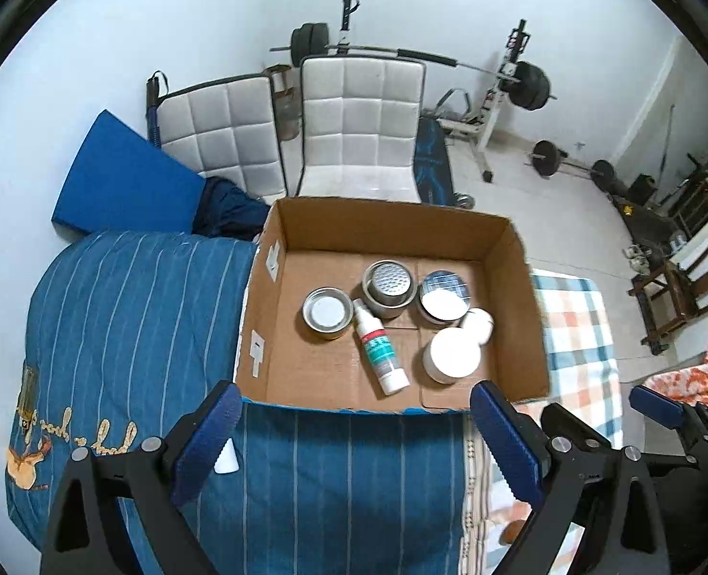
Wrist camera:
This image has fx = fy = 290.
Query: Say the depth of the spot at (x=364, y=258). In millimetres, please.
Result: Roughly 438 mm.
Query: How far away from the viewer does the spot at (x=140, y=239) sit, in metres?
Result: Close to 0.420 m.
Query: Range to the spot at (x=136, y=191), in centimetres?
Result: 54.6 cm.
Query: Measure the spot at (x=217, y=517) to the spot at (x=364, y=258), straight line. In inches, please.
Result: The distance is about 16.7 in.
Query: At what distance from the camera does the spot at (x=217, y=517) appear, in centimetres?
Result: Somewhere near 25.3 cm.
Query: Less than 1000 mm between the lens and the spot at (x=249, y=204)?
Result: Yes.
